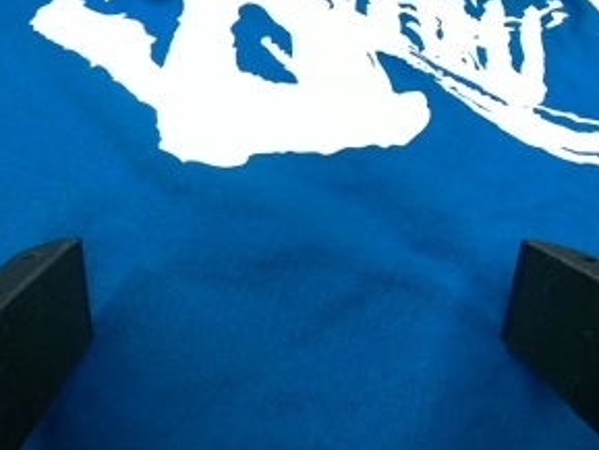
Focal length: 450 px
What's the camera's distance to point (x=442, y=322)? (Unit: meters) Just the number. 0.10
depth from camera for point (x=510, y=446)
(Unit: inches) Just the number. 3
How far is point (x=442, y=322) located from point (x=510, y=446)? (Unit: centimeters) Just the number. 3
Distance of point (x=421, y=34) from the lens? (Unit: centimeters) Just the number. 15
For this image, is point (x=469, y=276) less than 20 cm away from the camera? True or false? true
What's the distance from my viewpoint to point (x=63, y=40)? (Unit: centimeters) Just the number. 13
